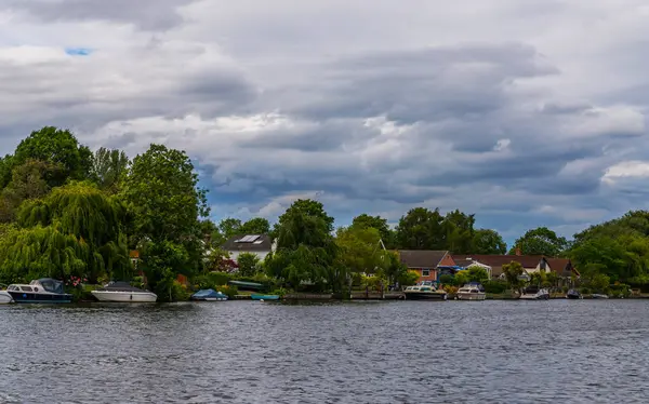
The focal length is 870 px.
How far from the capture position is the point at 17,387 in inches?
1308

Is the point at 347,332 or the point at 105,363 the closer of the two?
the point at 105,363

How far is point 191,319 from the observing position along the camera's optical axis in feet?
232

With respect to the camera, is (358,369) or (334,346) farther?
(334,346)

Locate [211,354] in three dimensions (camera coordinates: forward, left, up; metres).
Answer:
(46.12, 6.02, -8.15)

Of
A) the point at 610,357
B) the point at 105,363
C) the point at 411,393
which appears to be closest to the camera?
the point at 411,393

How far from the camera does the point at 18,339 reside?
49594 millimetres

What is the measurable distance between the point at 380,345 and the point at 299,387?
18.4m

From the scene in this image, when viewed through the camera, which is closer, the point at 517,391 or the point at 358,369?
the point at 517,391

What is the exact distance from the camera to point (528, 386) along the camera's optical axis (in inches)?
1437

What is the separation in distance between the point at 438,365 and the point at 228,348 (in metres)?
12.7

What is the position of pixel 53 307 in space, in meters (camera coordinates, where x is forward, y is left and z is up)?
(78.31, 24.49, -9.53)

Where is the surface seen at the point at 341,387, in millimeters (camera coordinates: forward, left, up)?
(35812, -693, -7667)

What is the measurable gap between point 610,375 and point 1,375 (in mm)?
27283

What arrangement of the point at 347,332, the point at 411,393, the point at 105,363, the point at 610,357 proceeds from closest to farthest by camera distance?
the point at 411,393 < the point at 105,363 < the point at 610,357 < the point at 347,332

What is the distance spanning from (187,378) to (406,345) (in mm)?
20079

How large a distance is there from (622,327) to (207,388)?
49.9 meters

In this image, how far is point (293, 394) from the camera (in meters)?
33.8

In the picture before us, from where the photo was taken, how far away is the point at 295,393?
1340 inches

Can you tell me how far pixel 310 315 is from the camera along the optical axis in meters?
79.6

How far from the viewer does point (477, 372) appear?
134 feet

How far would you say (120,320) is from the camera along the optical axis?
2594 inches

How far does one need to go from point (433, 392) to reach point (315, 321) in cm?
3845
